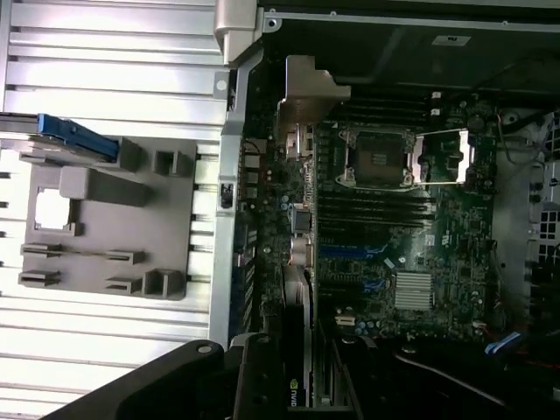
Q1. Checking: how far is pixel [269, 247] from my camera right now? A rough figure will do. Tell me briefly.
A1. Along the camera's viewing axis, pixel [269, 247] is 42 cm out.

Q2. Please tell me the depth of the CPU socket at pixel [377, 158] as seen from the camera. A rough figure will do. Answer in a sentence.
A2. The picture puts the CPU socket at pixel [377, 158] at a depth of 42 cm.

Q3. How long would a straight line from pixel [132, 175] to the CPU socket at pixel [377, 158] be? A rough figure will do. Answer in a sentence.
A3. Taking depth into account, pixel [132, 175] and the CPU socket at pixel [377, 158] are 31 cm apart.

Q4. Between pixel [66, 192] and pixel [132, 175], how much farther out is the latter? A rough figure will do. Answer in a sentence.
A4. The camera's distance to pixel [132, 175] is greater than its distance to pixel [66, 192] by 14 cm.

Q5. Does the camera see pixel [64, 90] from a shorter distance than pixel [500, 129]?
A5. no

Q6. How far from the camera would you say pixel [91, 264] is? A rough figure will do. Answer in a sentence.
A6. Relative to the camera, pixel [91, 264] sits at a depth of 45 cm.

